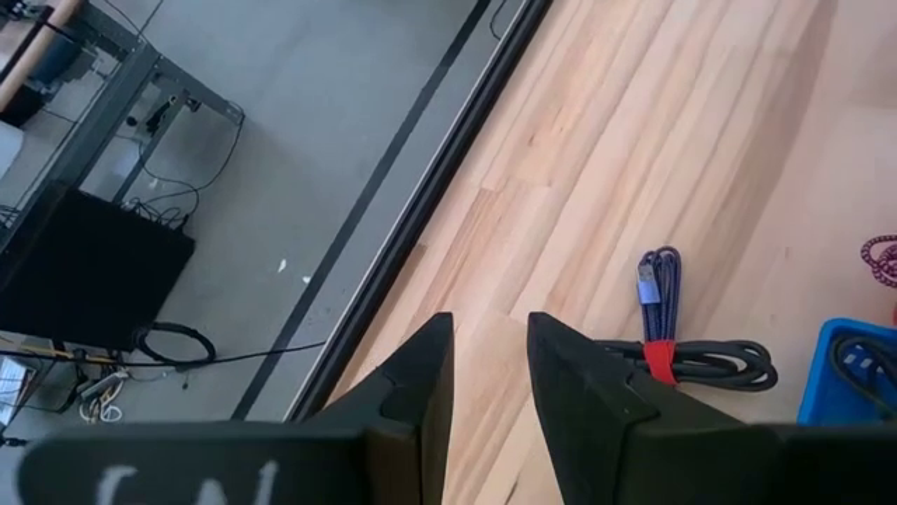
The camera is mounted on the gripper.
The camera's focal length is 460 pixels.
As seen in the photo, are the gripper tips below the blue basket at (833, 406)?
No.
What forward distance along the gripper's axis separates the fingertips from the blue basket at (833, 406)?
0.100 m.
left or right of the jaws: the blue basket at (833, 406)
Right.
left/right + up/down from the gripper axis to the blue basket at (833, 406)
Right: 0.190 m / down: 0.099 m.
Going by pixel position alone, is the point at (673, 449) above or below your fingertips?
Below.
